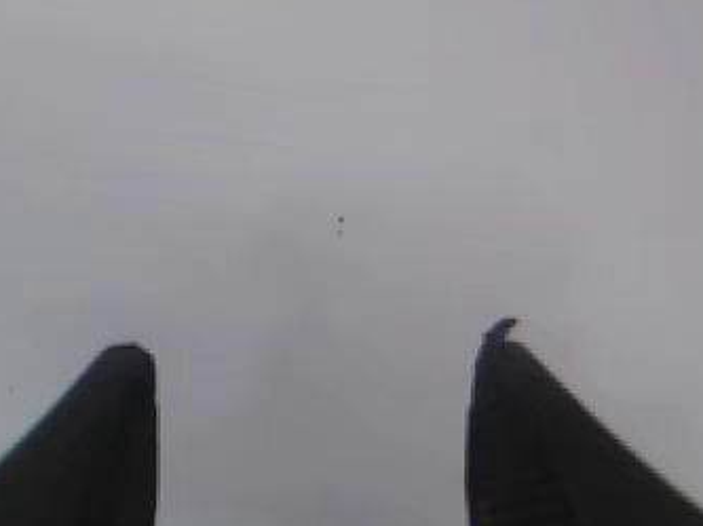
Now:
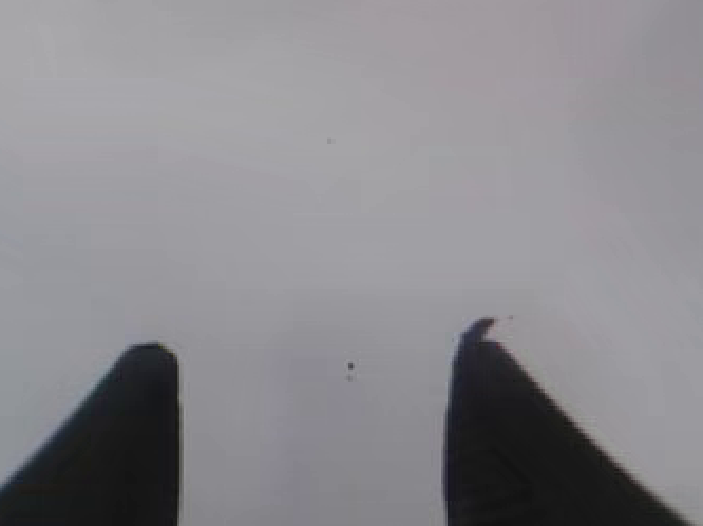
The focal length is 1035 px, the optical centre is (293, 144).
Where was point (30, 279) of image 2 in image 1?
[9, 128]
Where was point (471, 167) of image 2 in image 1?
[468, 15]
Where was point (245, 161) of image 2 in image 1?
[232, 6]
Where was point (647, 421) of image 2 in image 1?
[639, 274]
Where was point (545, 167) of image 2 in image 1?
[545, 16]
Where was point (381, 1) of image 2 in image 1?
out of view
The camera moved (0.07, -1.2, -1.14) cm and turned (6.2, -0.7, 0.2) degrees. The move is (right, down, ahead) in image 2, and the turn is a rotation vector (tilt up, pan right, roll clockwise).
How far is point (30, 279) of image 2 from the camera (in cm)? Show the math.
Same point in image 1: (9, 128)
Lens distortion: small
With the camera's turn undone = (9, 128) rotated by (-6.2, 0.7, -0.2) degrees = (22, 241)
Disparity in y = 241 - 279 = -38 px
Pixels from centre = 241 - 144 = 97 px
Depth = (focal length * move down - pixels from centre * move ahead) / disparity = (1035 * (-1.2) - 97 * (-1.14)) / (-38) = (-1242 - (-110.58)) / (-38) = -1131.42 / (-38) = 29.8 cm
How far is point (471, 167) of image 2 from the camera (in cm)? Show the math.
Same point in image 1: (468, 15)
Lens distortion: small
With the camera's turn undone = (468, 15) rotated by (-6.2, 0.7, -0.2) degrees = (479, 127)
Disparity in y = 127 - 167 = -40 px
Pixels from centre = 127 - 144 = -17 px
Depth = (focal length * move down - pixels from centre * move ahead) / disparity = (1035 * (-1.2) - (-17) * (-1.14)) / (-40) = (-1242 - 19.38) / (-40) = -1261.38 / (-40) = 31.5 cm
